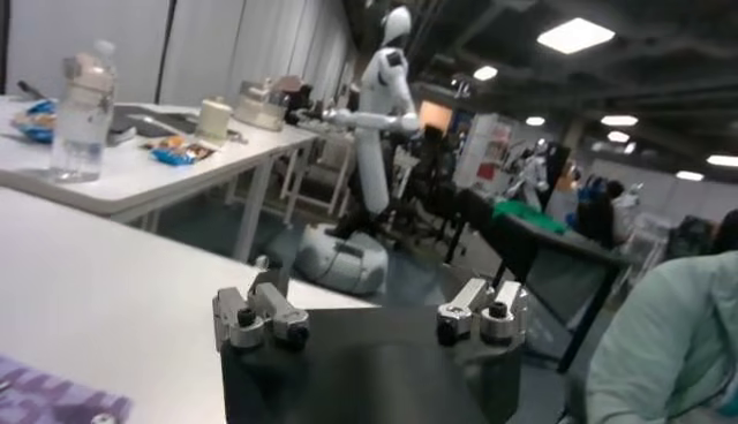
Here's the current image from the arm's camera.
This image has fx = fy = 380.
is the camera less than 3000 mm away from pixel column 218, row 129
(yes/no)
Yes.
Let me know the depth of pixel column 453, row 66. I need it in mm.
Roughly 5425 mm.
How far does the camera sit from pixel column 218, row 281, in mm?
Roughly 444 mm.
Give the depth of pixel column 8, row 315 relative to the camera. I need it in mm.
Roughly 308 mm.
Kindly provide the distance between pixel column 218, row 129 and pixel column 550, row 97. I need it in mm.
Roughly 5245 mm.
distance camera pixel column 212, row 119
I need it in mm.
Roughly 1091 mm.
